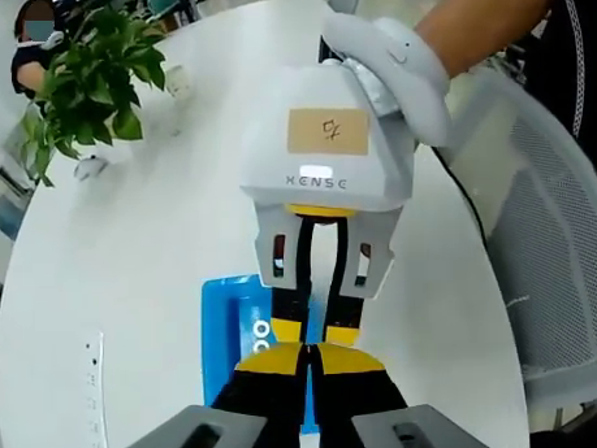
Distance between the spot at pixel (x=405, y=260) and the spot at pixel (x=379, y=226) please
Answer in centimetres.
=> Around 19.0 centimeters, point to point.
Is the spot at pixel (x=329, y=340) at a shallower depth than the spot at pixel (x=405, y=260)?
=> yes
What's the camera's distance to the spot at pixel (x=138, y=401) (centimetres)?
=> Depth: 27.1 centimeters.
